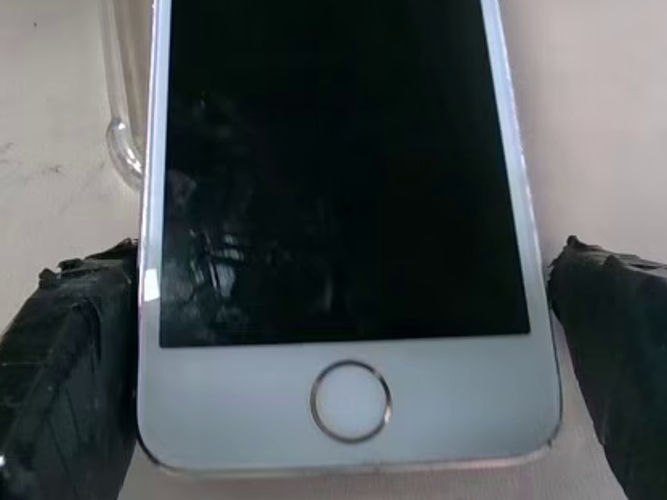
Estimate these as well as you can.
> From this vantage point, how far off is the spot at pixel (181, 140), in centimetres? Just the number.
9.3
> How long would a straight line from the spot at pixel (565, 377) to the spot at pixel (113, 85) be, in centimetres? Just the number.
8.8
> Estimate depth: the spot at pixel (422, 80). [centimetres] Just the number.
9.8
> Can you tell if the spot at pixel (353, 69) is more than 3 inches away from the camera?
Yes.
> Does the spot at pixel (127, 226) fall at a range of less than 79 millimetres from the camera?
No.
